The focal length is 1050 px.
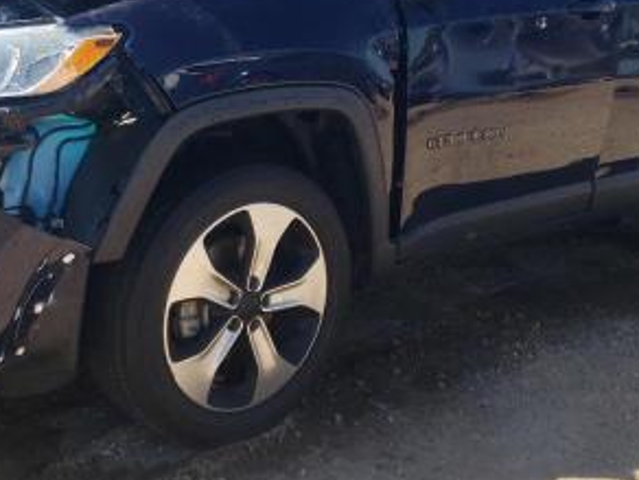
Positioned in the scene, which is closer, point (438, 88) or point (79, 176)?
point (79, 176)

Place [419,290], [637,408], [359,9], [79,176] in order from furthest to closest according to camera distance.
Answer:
[419,290] → [637,408] → [359,9] → [79,176]

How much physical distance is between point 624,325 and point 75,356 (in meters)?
2.45

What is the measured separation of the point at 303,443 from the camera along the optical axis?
10.3ft

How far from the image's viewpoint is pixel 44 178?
2480mm

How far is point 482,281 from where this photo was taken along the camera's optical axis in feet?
15.0

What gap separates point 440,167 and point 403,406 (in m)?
0.77

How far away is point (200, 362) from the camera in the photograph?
9.42ft

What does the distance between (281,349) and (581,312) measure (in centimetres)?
172

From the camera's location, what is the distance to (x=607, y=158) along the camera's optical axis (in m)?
4.07

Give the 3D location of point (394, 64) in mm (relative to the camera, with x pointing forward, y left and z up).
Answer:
(3134, -227, 526)

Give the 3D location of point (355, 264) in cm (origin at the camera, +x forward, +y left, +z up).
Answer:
(334, -11, -7)

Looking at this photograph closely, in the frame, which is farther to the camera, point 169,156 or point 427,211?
point 427,211

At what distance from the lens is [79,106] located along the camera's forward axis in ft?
7.83

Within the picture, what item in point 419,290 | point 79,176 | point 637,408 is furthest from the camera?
point 419,290

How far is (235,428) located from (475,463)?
2.35 ft

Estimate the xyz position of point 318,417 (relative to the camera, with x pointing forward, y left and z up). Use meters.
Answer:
(3.31, 0.01, -0.54)

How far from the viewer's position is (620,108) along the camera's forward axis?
13.2 feet

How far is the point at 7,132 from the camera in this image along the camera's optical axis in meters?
2.35

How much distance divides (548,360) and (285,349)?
1.21 metres

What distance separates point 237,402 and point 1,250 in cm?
92

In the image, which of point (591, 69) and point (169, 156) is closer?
point (169, 156)

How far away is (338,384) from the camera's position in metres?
3.52
